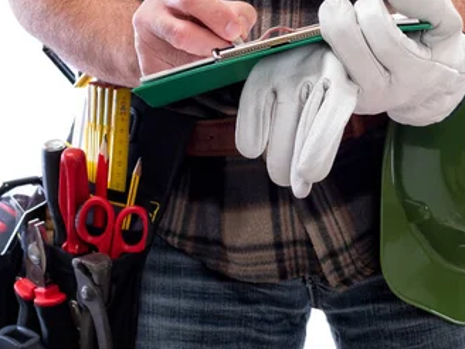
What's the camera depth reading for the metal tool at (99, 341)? 1.58 m
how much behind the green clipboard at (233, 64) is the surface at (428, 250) 0.32 m
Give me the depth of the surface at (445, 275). 1.68 m
